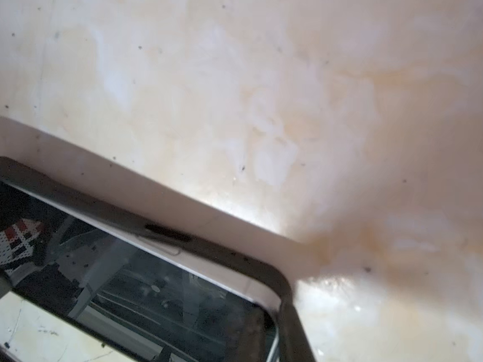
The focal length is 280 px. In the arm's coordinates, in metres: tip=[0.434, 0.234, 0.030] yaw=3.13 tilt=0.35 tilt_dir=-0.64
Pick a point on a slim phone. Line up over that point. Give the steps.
Slim phone: pixel (127, 277)
Going straight down, the gripper lands at: (281, 293)
Offset right in the image ~ -0.070 m
Offset up in the image ~ -0.004 m
Image right, in the arm's axes = (cos(yaw), sin(yaw)) = (cos(3.13), sin(3.13)) = (-1.000, 0.012)
Image up, in the arm's axes = (-sin(yaw), cos(yaw)) = (-0.012, -1.000)
Move = offset right * image right + offset up * image up = -0.070 * (-1.000, 0.012) + (-0.004) * (-0.012, -1.000) = (0.070, 0.003) m
New position = tip + move = (0.434, 0.234) + (0.070, 0.003) = (0.504, 0.237) m
Distance to move = sqrt(0.070**2 + 0.003**2) = 0.070 m
Lined up already (within 0.02 m)? 0.070 >= 0.02, so no
